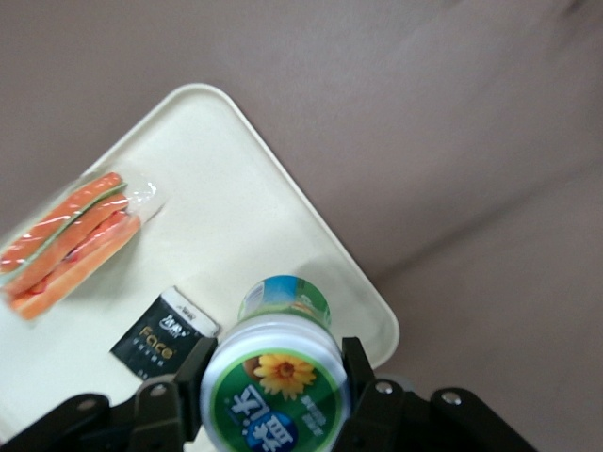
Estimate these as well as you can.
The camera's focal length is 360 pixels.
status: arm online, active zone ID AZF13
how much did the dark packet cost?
Can't tell its price from the photo.
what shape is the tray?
rectangular with rounded corners
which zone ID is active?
AZF13
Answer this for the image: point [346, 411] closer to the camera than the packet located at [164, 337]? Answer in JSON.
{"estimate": true}
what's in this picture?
A black gripper is at a green and white container with a flower on its lid, over a pale tray that also holds a dark packet and a wrapped orange and green item.
